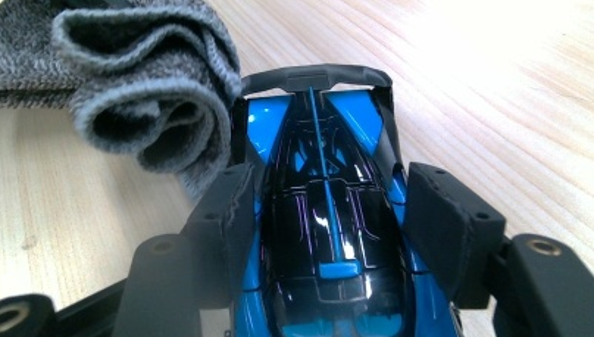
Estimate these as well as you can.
I need to know which is nearer the camera, point (469, 259) or point (587, 139).
point (469, 259)

Measure how far point (587, 139) and point (509, 68) are from each other. Use mm. No need to be exact.
55 mm

Camera distance of point (75, 217)? Use mm. No need to be exact.
140 mm

Please tell me the depth of point (208, 71) as seen from the camera. Use mm. No need to be exact.
109 mm

